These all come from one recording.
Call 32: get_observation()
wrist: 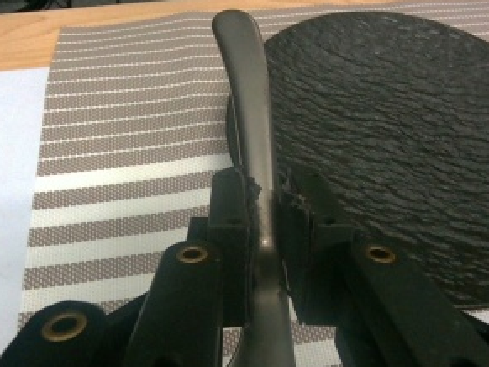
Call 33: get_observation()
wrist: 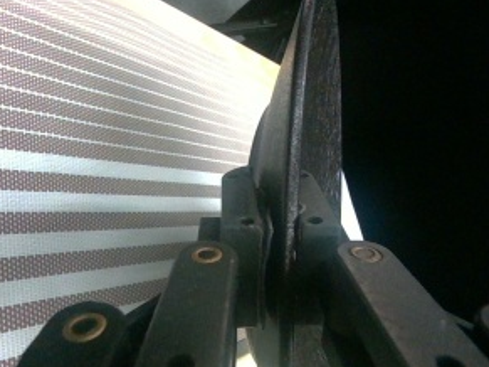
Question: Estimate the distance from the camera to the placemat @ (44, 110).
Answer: About 0.210 m

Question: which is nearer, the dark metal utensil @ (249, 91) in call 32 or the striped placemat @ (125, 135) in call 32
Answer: The dark metal utensil

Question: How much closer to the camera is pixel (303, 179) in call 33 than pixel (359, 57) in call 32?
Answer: 0.146 m

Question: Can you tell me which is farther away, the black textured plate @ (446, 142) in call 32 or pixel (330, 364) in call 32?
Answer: The black textured plate @ (446, 142) in call 32

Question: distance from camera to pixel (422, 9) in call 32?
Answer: About 0.319 m

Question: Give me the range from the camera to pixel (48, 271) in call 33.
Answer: About 0.183 m

